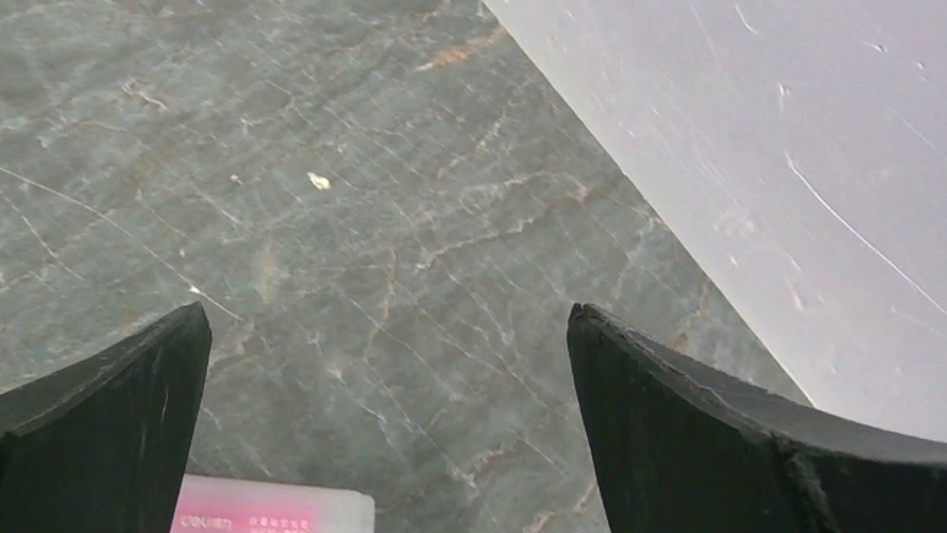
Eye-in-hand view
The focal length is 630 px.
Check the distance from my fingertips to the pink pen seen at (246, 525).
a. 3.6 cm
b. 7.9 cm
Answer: b
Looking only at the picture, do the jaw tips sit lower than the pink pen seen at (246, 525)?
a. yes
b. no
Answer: b
